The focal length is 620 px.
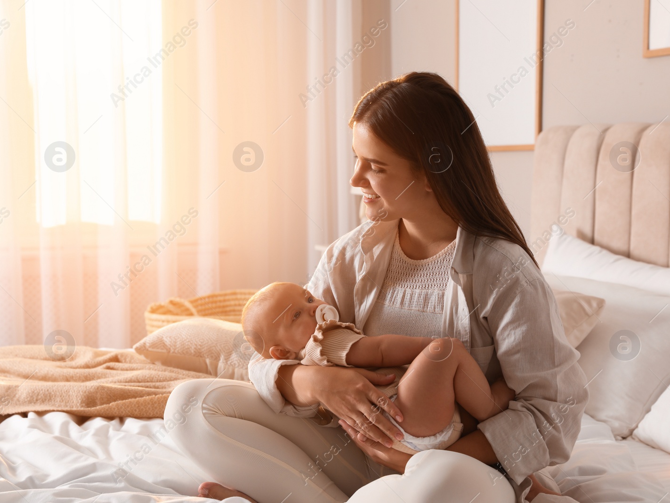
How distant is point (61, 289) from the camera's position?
3251 millimetres

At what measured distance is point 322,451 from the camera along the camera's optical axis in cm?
133

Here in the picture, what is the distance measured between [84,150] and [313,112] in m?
1.29

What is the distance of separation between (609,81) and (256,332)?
1.65m

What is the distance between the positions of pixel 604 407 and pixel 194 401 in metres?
1.06

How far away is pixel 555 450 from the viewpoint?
1.17 m

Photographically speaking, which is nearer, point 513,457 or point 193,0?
point 513,457

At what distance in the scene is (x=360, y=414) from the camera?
117 centimetres

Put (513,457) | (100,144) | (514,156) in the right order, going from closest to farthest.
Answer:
(513,457) → (514,156) → (100,144)

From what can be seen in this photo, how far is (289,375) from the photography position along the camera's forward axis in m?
1.31

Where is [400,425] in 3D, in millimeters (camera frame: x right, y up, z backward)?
(119, -315, -1118)

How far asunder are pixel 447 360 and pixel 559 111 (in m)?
1.73

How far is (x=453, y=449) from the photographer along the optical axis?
1117 millimetres

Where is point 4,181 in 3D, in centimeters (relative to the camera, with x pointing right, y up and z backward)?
(-166, 35, -313)

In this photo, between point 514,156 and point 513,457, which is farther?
point 514,156

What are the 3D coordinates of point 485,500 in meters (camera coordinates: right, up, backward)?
(0.24, -0.40, -1.00)

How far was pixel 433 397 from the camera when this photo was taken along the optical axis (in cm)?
107

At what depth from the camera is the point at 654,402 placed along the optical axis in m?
1.56

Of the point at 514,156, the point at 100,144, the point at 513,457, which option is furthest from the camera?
the point at 100,144

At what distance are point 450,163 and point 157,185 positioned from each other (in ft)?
8.50

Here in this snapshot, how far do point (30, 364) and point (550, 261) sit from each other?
1.78 metres

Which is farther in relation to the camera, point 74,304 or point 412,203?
point 74,304

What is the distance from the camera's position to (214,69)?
11.4ft
